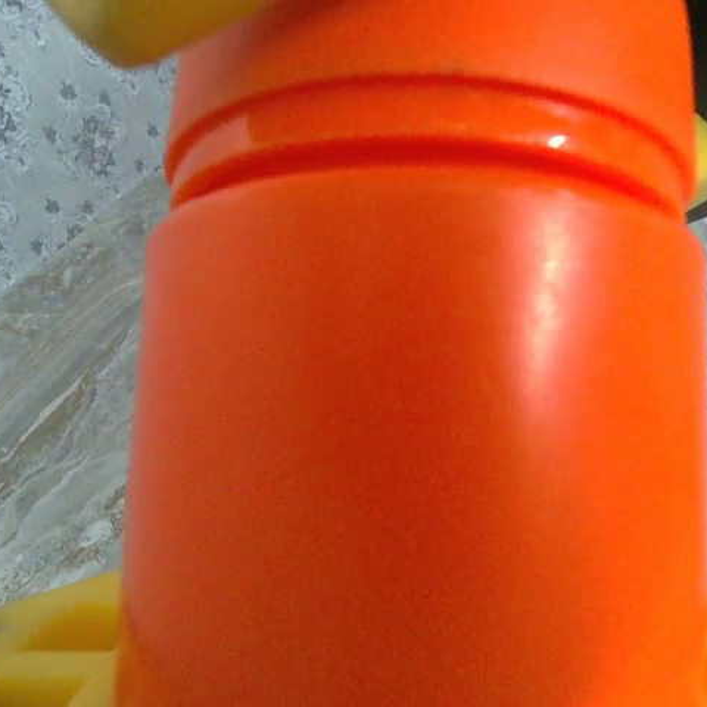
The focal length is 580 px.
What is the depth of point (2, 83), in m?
0.388
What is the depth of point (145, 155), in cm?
51.3
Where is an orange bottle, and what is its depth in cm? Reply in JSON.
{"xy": [419, 485], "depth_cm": 4.5}
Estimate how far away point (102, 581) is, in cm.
7.3
